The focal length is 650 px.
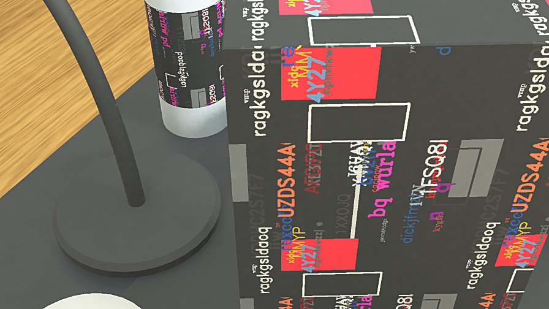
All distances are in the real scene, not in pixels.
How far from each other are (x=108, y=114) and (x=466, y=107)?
0.313 m

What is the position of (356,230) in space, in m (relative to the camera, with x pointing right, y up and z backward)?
(0.047, -0.043, -0.373)

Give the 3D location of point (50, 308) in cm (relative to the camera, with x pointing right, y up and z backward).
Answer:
(-16.3, -11.2, -47.5)

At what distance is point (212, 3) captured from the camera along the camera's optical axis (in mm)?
602

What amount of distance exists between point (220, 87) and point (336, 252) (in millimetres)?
321

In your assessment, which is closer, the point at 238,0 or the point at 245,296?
the point at 238,0

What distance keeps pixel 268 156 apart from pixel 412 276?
135mm

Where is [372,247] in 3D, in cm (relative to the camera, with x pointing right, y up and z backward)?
(5.8, -5.5, -38.4)

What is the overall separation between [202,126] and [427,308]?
338mm

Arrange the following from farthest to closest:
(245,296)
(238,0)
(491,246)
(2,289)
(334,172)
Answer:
(2,289)
(245,296)
(491,246)
(334,172)
(238,0)

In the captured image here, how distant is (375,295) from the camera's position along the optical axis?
0.416m

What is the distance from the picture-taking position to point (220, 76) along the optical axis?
0.661m

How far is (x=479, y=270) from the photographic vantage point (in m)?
0.401

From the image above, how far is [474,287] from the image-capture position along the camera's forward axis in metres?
0.413

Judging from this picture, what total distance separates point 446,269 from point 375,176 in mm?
95

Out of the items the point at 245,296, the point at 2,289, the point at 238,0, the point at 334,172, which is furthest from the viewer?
the point at 2,289

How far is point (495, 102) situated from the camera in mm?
313

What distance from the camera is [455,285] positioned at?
16.16 inches

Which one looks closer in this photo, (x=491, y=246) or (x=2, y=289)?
(x=491, y=246)

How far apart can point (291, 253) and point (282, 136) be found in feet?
0.300

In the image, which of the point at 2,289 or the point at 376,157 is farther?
the point at 2,289

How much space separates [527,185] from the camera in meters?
0.352

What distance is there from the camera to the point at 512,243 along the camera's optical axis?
0.384m
